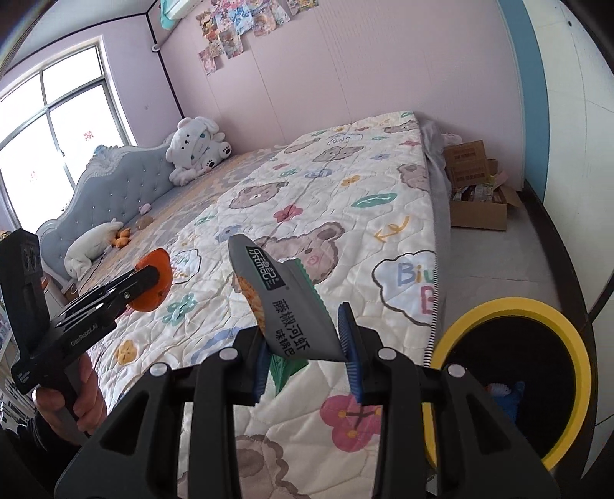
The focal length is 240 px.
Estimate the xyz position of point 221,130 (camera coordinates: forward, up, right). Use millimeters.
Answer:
(1996, 1165, -849)

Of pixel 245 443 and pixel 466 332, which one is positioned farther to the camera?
pixel 466 332

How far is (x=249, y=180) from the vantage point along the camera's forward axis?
3.490 ft

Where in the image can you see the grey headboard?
(107, 180)

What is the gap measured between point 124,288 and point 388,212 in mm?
468

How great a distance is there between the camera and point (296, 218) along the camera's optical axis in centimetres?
58.6

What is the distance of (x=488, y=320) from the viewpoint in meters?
0.25

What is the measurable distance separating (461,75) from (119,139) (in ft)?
9.54

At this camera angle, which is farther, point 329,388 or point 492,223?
point 492,223

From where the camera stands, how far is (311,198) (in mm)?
661

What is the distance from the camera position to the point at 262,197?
0.79 meters

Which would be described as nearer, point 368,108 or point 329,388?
point 329,388

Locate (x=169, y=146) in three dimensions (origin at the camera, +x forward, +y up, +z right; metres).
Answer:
(1.876, 1.014, -1.379)

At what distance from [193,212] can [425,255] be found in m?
1.04

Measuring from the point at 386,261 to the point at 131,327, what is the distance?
564mm

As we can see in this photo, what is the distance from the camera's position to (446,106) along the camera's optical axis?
3.520ft

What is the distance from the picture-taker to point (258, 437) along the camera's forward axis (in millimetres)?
193

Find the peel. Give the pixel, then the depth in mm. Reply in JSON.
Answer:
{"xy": [162, 276], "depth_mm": 189}

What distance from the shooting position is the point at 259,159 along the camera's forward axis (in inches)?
60.59
